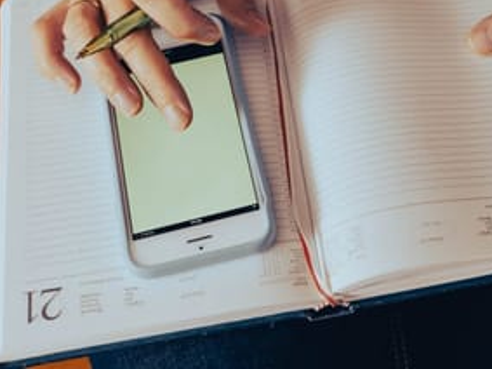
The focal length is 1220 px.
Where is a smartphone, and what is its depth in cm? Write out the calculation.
Location: (193, 171)
Edges: (183, 267), (223, 28)
Size in the image = √((223 - 183)² + (267 - 28)²) = 242 px
Actual size ≈ 13.0 cm
Depth = focal length · actual size / size in the image = 1220 · 13.0 / 242 = 65.5 cm
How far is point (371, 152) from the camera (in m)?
0.645
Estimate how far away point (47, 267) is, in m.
0.627
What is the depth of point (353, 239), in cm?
62.3
